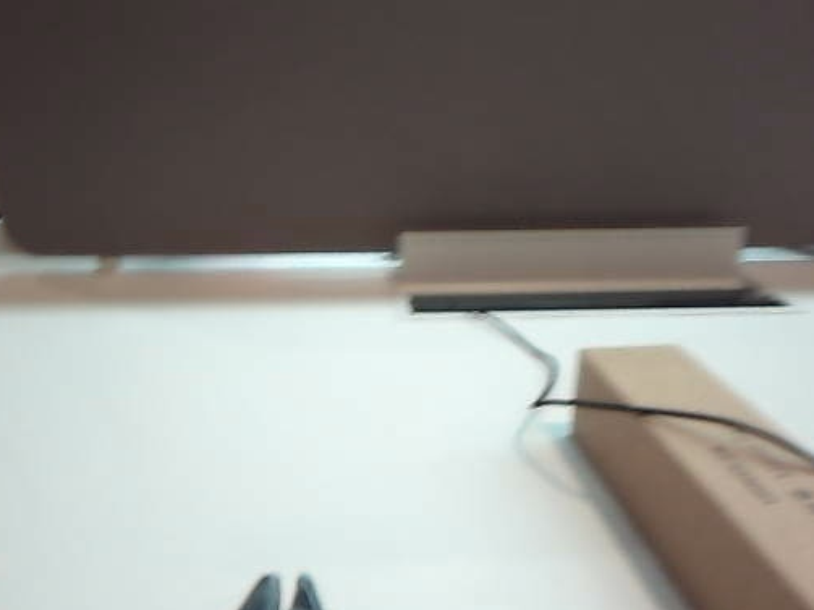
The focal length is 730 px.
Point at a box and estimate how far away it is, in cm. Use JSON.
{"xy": [732, 518], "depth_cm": 31.4}
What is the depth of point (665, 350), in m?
0.47
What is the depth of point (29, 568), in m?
0.38
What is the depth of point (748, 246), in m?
0.84
